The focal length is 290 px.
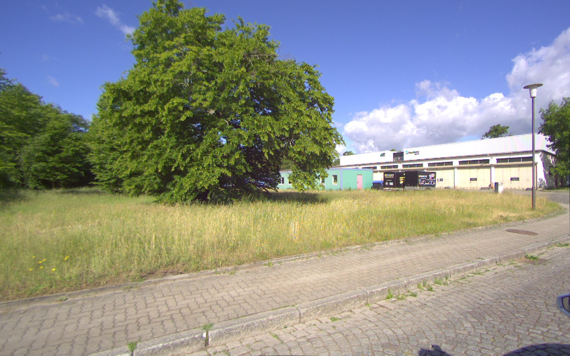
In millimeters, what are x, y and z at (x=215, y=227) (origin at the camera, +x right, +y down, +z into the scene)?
(-1595, 1028, 6530)

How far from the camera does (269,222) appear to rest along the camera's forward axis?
7561mm

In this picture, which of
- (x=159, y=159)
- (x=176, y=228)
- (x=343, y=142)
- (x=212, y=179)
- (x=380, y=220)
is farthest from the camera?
(x=343, y=142)

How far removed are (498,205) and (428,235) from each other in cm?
666

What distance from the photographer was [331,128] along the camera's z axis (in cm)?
1910

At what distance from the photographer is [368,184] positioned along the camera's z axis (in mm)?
39992

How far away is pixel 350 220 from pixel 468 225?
383 centimetres

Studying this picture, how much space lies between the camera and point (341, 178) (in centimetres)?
3741

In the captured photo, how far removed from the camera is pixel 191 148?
1408 cm

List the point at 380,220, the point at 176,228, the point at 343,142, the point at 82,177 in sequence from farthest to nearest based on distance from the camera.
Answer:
1. the point at 82,177
2. the point at 343,142
3. the point at 380,220
4. the point at 176,228

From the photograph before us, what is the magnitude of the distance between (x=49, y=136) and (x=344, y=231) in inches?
1931

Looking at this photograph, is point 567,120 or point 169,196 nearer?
point 169,196

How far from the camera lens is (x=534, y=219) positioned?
1020 centimetres

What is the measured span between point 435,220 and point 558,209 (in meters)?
8.97

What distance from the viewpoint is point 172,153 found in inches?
593

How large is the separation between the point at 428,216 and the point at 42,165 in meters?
49.8

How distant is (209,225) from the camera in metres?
6.45

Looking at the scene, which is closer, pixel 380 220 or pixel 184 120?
pixel 380 220

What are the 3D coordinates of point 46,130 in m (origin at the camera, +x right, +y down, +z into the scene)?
(-33.84, -6.70, 41.15)

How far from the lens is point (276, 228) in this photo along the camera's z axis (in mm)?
6690

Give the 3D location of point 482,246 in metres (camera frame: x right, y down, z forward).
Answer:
(4.39, 1.44, 6.56)

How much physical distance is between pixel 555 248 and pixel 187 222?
28.0 feet
